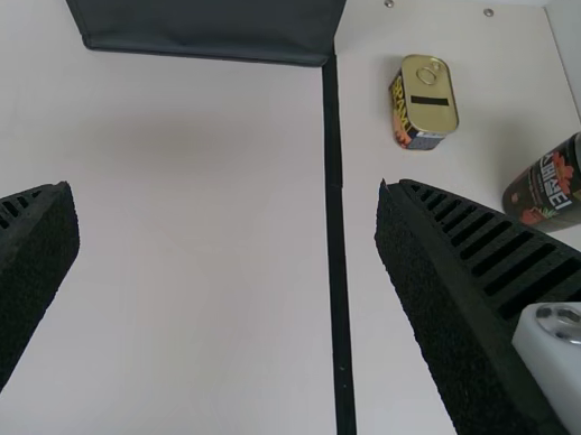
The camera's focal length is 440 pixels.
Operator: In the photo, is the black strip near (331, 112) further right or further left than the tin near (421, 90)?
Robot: left
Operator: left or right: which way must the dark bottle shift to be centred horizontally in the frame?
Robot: left
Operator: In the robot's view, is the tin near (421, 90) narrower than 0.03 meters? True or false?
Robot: false
